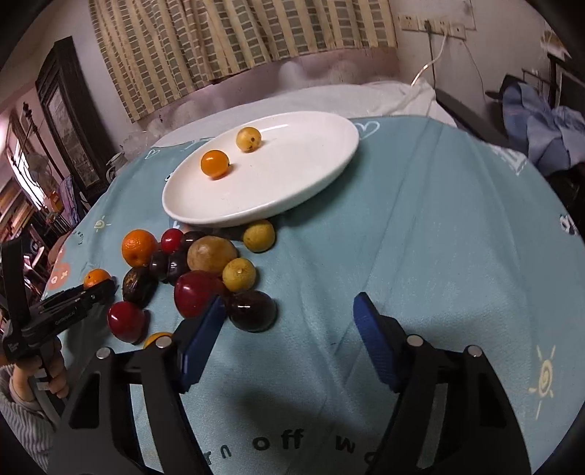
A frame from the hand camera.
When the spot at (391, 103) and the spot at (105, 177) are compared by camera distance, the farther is the spot at (105, 177).
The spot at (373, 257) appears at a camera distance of 15.0 centimeters.
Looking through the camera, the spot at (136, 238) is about 20.2 centimeters away.
